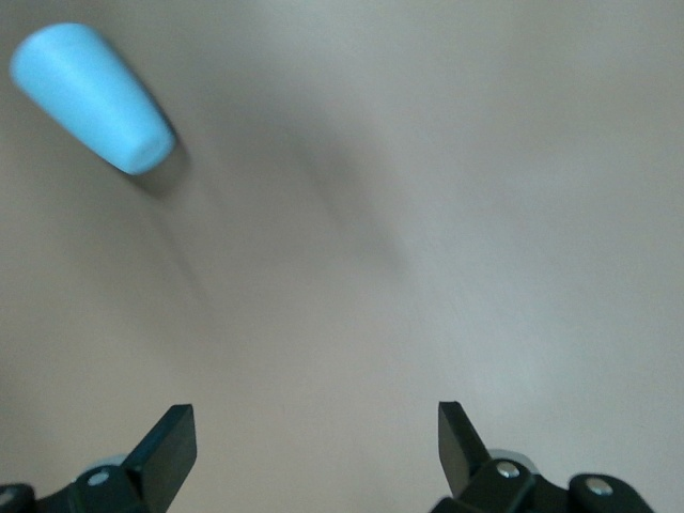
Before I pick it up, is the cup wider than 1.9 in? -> yes
